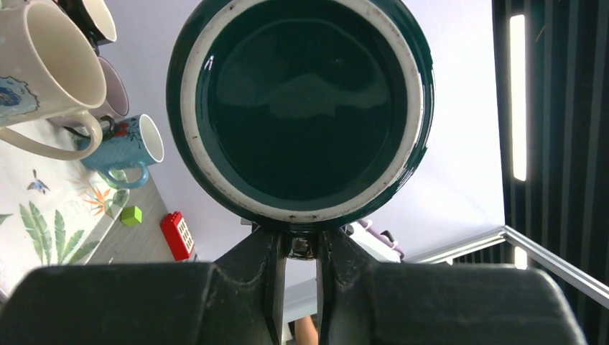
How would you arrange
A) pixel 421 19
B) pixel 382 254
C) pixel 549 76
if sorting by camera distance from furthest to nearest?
pixel 549 76
pixel 421 19
pixel 382 254

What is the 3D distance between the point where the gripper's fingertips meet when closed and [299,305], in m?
0.445

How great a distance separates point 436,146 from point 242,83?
84.6cm

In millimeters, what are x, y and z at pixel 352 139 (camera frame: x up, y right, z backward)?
(11, 16, -103)

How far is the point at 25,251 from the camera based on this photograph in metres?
0.333

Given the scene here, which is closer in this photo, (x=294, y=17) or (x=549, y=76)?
(x=294, y=17)

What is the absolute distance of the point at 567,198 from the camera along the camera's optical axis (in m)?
2.010

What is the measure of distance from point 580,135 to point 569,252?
32.15 inches

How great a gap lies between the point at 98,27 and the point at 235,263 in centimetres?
47.9

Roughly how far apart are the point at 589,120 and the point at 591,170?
0.976ft

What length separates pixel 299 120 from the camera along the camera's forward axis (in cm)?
10.3

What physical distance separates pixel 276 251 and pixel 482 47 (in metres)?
0.900

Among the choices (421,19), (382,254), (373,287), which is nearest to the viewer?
(373,287)

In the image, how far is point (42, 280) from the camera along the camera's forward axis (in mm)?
33

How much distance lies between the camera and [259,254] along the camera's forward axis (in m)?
0.087

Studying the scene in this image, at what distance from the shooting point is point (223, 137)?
0.104 meters

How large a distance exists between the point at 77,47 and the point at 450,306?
0.387 metres

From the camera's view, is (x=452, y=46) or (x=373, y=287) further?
(x=452, y=46)

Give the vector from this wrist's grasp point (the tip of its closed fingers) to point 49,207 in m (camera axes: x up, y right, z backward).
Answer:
(-0.023, -0.316, -0.233)

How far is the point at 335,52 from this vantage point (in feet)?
0.318

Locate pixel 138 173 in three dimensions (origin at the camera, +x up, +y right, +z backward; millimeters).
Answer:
(2, -302, -563)

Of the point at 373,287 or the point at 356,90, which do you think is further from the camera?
the point at 356,90

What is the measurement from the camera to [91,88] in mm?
306

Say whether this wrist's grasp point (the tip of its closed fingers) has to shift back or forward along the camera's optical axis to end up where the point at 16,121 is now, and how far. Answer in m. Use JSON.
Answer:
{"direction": "forward", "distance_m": 0.122}

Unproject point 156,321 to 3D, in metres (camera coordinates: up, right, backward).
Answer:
(-0.015, -0.015, -0.030)

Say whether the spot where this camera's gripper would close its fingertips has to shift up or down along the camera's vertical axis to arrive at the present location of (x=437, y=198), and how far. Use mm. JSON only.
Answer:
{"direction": "down", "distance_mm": 51}

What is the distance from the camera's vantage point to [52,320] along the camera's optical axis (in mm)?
30
